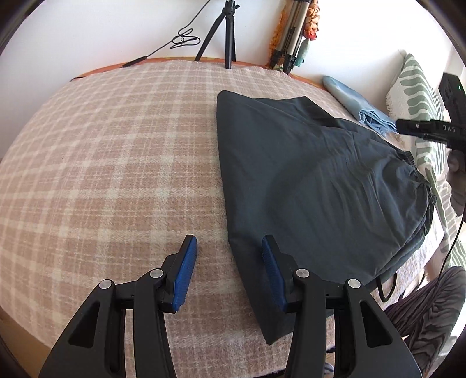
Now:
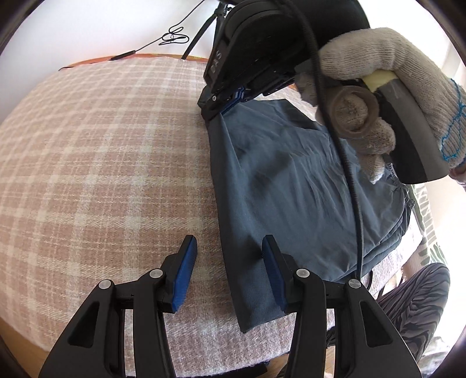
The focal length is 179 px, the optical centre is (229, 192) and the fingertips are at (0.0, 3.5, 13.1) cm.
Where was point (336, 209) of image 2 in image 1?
[363, 211]
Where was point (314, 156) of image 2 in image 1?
[339, 157]
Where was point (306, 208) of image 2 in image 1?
[333, 213]
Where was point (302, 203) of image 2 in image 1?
[329, 209]
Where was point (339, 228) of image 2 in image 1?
[366, 231]
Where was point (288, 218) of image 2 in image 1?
[314, 225]
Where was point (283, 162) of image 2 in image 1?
[308, 163]
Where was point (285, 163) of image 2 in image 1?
[310, 165]
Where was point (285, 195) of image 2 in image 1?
[311, 200]
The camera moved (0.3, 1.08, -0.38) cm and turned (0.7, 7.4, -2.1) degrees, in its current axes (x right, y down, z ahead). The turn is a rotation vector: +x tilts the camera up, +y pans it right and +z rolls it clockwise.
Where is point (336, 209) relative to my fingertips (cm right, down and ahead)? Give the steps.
In image 1: (363, 211)
Lens distortion: too large to triangulate
Depth: about 18.5 cm
Right of the camera: about 12.8 cm
Down from the camera: about 2.0 cm
From the fingertips = (right, down, depth) - fingertips = (12.8, 2.0, 18.5) - (0.0, 3.5, 13.1) = (12.8, -1.5, 5.4) cm
If I closed now, would that point be between the fingertips? no
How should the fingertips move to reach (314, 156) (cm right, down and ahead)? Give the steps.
In image 1: (339, 157)
Lens distortion: too large to triangulate
Depth: about 22.7 cm
Right of the camera: about 11.9 cm
Down from the camera: about -5.1 cm
From the fingertips = (right, down, depth) - fingertips = (11.9, -5.1, 22.7) - (0.0, 3.5, 13.1) = (11.9, -8.6, 9.6) cm
If I closed now, would that point be between the fingertips? no
